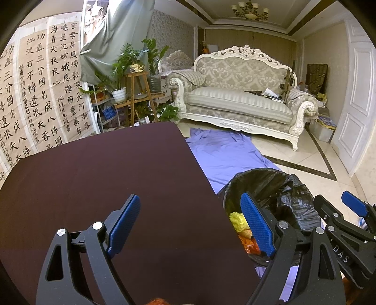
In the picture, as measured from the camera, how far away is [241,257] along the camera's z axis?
13.9 cm

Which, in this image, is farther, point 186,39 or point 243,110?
point 186,39

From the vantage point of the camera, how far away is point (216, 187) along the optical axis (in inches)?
40.66

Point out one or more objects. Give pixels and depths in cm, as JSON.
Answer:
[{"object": "dark maroon tabletop", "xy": [94, 169], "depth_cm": 27.0}]

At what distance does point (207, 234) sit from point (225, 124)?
5.253 feet

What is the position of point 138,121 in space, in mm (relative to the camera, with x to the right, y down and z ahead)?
(-570, -411, 1503)

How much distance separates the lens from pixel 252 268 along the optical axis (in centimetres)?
12.5

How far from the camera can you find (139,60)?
3.815 ft

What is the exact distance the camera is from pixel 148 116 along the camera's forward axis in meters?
1.62

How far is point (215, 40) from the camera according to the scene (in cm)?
378.0

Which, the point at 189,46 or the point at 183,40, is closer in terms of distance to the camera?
the point at 183,40

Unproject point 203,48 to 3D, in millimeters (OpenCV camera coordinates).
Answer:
(456, -3838, 3967)

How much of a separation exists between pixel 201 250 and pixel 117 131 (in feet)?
1.36

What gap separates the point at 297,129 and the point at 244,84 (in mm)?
998

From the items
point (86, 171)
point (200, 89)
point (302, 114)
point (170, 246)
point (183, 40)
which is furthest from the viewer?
point (183, 40)

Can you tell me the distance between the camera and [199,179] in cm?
25.2

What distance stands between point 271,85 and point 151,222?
218.8 centimetres

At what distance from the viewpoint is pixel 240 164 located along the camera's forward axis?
1229 millimetres
